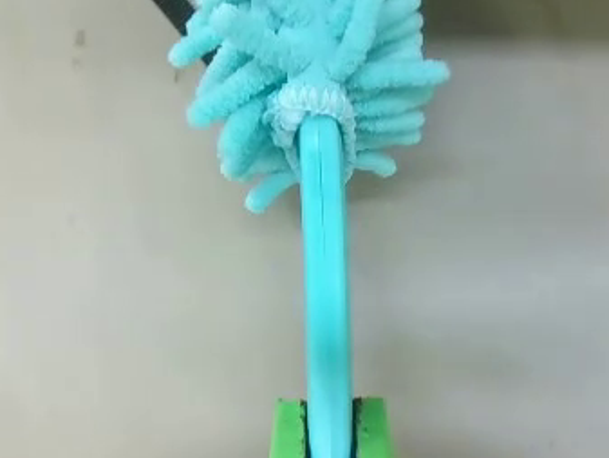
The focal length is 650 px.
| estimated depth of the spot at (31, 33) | 31.6 centimetres. |
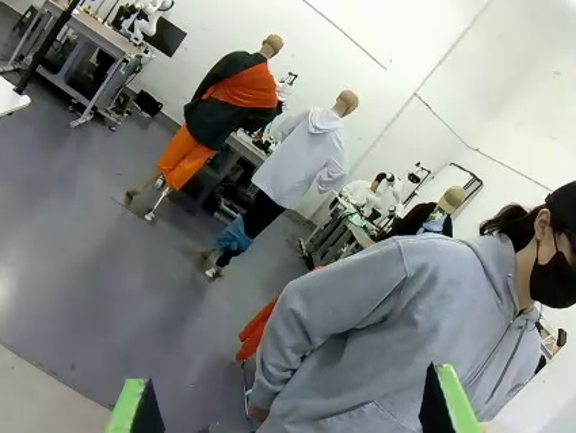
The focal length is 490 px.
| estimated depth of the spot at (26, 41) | 434.3 centimetres. |
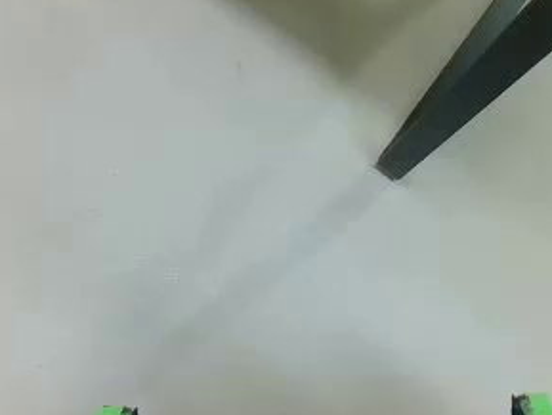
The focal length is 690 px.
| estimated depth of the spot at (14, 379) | 24.4 centimetres. |
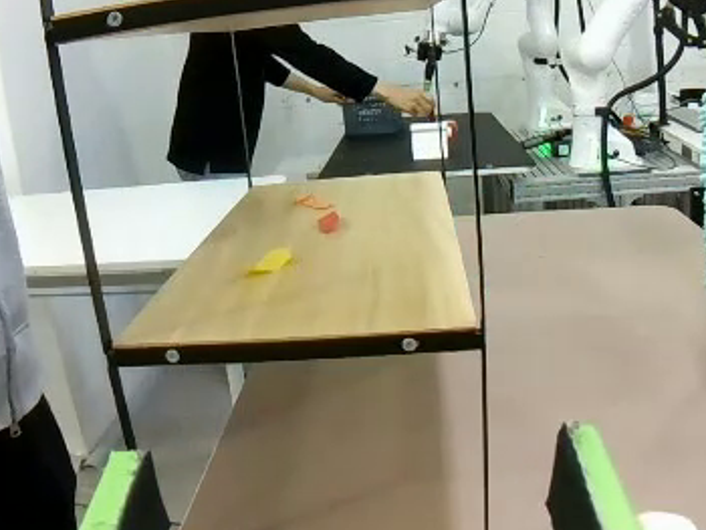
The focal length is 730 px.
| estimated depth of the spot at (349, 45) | 357.9 centimetres. |
